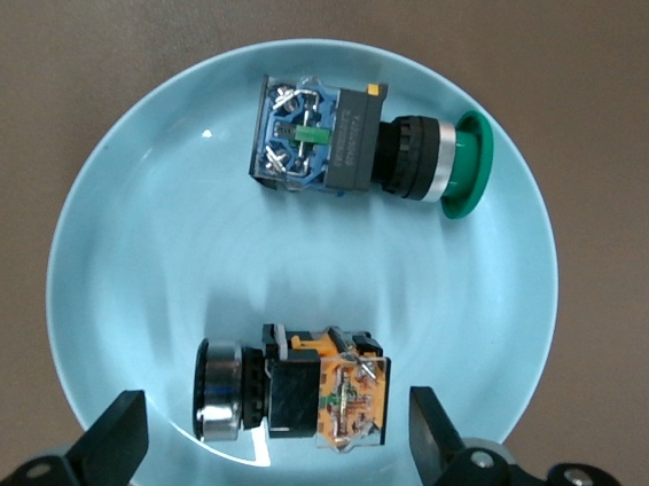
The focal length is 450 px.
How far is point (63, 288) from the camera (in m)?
0.153
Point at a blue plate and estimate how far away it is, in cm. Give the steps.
Position in the image: (176, 253)
Opposite edges: (48, 269), (556, 269)
Span in pixels = 556 - 48 = 508 px
Actual span ≈ 18.2 cm
Distance = focal length · actual span / span in pixels = 450 · 18.2 / 508 = 16.1 cm
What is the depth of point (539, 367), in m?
0.171
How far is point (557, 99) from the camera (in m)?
0.181
